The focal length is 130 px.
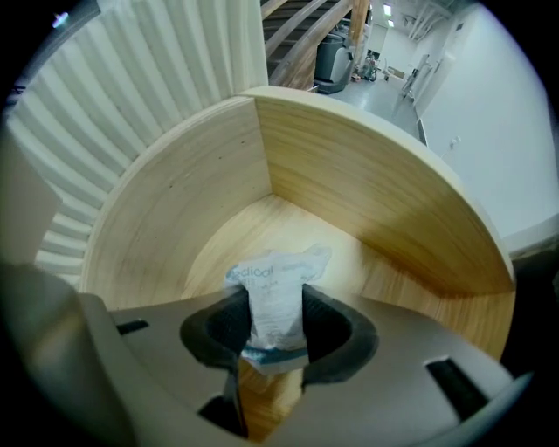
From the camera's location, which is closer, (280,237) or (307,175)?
(307,175)

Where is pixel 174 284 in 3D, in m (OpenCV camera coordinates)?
(-0.111, 0.065, 0.109)

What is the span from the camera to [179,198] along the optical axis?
3.12 inches

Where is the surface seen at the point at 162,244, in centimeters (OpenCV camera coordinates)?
(-9.5, 1.8, 8.4)

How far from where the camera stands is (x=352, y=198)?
0.268 feet

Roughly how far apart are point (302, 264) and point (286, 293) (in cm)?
2.6

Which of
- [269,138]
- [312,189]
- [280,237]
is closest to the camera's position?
[269,138]

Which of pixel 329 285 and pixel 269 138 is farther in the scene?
pixel 329 285

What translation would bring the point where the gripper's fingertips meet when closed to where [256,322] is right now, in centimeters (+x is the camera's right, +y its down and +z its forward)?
(-1.1, 2.2, -2.4)

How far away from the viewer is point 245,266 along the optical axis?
96mm

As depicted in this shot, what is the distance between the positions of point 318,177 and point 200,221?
10.7 cm

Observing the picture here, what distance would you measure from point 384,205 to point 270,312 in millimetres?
104

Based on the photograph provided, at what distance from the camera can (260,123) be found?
71 millimetres

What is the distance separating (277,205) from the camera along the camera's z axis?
0.143 m

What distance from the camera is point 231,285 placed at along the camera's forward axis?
0.310 feet

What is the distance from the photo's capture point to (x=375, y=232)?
94 mm

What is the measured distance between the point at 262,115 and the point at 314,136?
34 millimetres

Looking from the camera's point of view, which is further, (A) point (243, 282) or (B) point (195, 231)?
(B) point (195, 231)

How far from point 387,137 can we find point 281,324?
0.124 meters

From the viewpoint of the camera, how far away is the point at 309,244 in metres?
0.125

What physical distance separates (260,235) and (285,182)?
0.193ft

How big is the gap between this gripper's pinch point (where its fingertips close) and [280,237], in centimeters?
4.6

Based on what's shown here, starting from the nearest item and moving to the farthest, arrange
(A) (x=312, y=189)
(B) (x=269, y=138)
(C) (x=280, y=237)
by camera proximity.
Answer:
(B) (x=269, y=138) → (A) (x=312, y=189) → (C) (x=280, y=237)

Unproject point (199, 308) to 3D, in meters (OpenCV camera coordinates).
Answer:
(-0.041, 0.044, 0.054)

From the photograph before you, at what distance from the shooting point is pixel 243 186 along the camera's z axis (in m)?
0.117

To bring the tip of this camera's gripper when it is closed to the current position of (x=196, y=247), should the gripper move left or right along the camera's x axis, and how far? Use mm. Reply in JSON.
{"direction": "left", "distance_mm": 82}

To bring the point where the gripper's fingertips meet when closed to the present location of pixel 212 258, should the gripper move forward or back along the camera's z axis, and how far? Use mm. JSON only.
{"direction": "forward", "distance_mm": 25}
